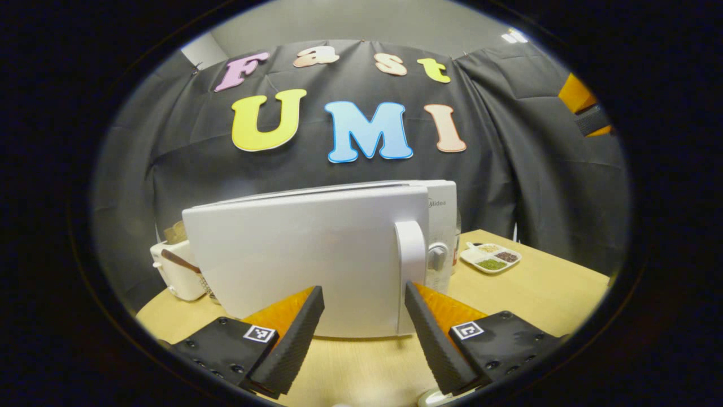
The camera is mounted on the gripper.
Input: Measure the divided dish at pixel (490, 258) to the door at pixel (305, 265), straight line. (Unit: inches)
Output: 21.1 in
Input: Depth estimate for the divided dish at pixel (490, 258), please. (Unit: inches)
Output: 16.8 in
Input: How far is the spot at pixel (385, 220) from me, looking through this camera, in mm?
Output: 157 mm
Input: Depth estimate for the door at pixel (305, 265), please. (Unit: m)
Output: 0.163 m
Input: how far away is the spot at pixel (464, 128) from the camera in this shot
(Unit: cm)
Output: 76.2 cm
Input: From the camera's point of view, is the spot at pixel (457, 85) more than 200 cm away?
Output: No
